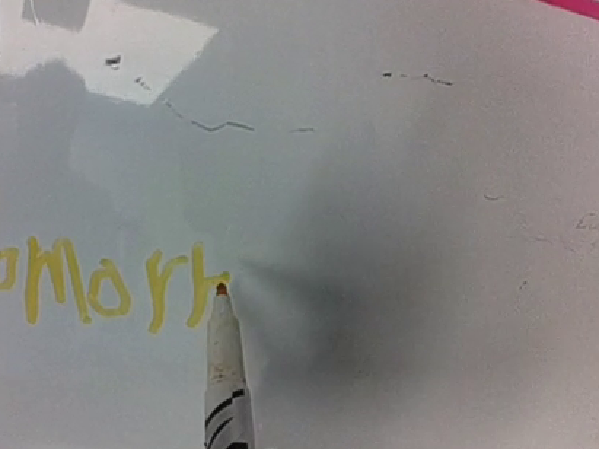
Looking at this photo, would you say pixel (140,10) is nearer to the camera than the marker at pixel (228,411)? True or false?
false

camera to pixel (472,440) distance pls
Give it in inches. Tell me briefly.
Pixel (472,440) is at a depth of 7.3 in.

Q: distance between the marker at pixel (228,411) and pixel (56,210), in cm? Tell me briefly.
Pixel (56,210) lies at a distance from the marker at pixel (228,411) of about 8.5 cm.

